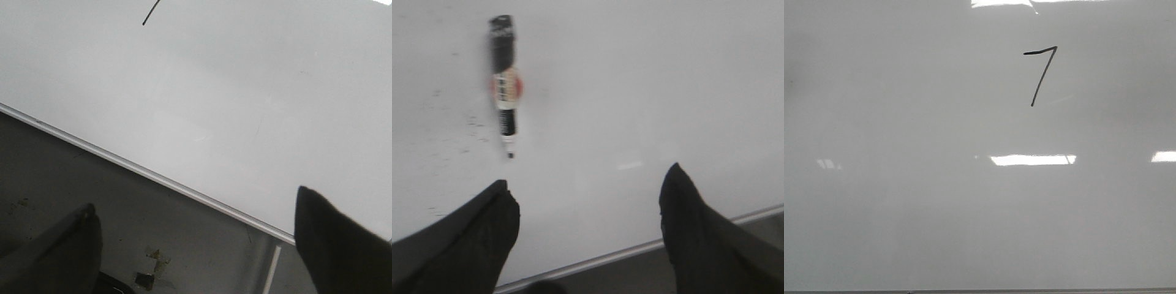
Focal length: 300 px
Operator: I'm trying to figure out if the point at x=564, y=270 or the marker at pixel x=504, y=83 is closer to the camera. Which?
Robot: I'd say the marker at pixel x=504, y=83.
Operator: does the point at x=487, y=198 sit further than 5cm away from the lens
(yes/no)
Robot: yes
Operator: Check if the point at x=532, y=29 is closer to camera than the point at x=537, y=133. (yes/no)
Robot: yes
Operator: What's the distance to the point at x=531, y=79 from the camera position? Roughly is fine.
Robot: 30cm.
